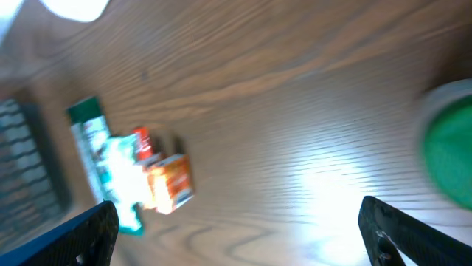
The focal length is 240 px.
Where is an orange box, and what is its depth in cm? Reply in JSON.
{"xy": [167, 173], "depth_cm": 33.9}
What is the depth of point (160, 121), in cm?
38.1
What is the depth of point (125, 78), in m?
0.397
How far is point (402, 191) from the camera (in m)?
0.224
